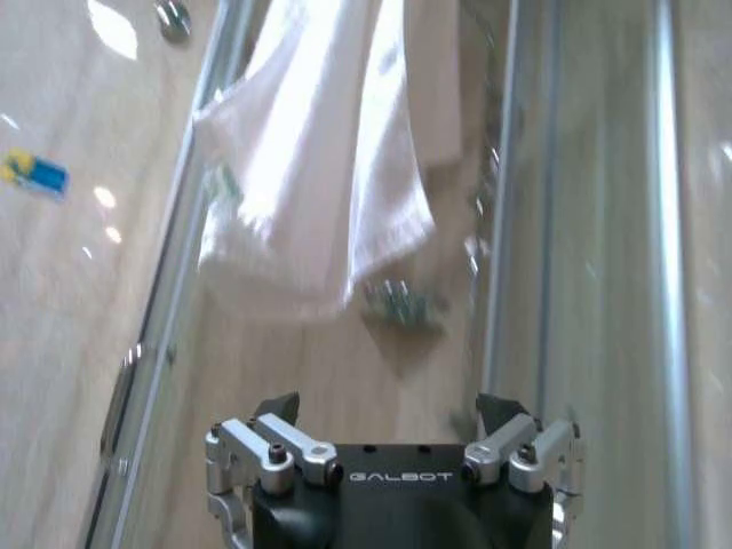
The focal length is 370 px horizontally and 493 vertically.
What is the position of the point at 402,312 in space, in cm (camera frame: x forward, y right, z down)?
(116.7, 9.3, 7.6)

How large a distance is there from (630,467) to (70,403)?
110.5 centimetres

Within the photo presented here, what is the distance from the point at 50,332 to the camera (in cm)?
80.6

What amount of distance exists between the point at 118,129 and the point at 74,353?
0.416 m

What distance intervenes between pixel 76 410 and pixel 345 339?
655 mm

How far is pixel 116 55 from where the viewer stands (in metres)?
0.939

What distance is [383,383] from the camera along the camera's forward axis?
1160mm

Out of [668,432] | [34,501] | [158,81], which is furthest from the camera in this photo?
[158,81]

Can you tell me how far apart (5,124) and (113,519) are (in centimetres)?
76.5

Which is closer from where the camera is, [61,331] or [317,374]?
[61,331]

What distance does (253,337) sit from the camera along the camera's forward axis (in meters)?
0.998

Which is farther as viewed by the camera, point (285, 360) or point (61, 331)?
point (285, 360)

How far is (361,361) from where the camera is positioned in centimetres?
113.8

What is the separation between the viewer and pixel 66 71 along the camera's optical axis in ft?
2.924

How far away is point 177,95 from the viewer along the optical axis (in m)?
0.991

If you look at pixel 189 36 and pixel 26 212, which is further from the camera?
pixel 189 36

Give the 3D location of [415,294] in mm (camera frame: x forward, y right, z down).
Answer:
(1157, 135, 33)

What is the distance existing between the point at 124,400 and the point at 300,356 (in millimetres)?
505

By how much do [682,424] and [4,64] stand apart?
58.33 inches

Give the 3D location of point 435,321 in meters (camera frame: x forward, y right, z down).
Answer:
(1.123, 0.189, 0.094)

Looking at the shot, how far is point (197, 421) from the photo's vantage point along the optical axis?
3.001ft

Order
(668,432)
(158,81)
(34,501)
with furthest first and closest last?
(158,81) > (34,501) > (668,432)

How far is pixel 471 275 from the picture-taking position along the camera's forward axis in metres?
1.072
